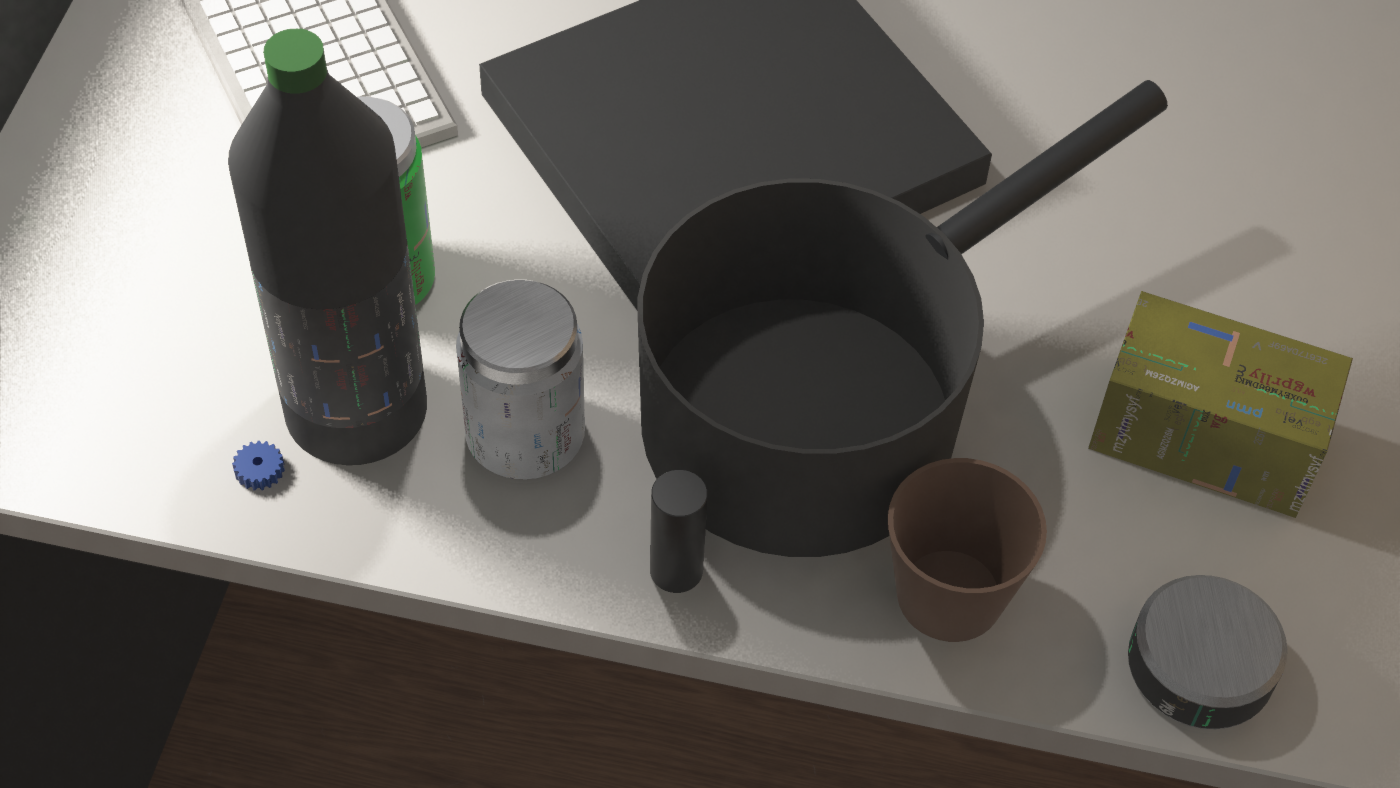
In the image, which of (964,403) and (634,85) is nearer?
(964,403)

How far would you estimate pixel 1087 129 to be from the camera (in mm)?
1305

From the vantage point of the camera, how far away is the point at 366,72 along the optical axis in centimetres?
147.7

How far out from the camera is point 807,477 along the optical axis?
47.56 inches

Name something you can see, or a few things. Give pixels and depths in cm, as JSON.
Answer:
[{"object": "jar", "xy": [521, 379], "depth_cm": 122.3}, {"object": "box", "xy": [1221, 404], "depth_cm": 126.6}]

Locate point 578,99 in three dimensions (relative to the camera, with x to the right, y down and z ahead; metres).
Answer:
(-0.081, -0.197, 1.448)

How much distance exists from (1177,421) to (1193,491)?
0.198ft

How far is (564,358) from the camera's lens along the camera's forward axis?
4.034ft

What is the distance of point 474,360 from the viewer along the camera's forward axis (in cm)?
122.5

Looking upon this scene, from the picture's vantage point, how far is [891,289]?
1.351 metres

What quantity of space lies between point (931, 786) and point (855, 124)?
83.6 centimetres

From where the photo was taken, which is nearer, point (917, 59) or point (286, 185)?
point (286, 185)

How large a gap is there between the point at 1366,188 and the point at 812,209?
0.410m

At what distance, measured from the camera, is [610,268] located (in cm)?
139.7

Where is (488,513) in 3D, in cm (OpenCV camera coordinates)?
(-12.7, 7.2, 129.4)

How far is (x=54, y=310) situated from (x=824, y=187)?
1.624 feet

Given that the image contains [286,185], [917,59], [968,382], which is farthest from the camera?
[917,59]

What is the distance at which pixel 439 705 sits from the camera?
2091 mm
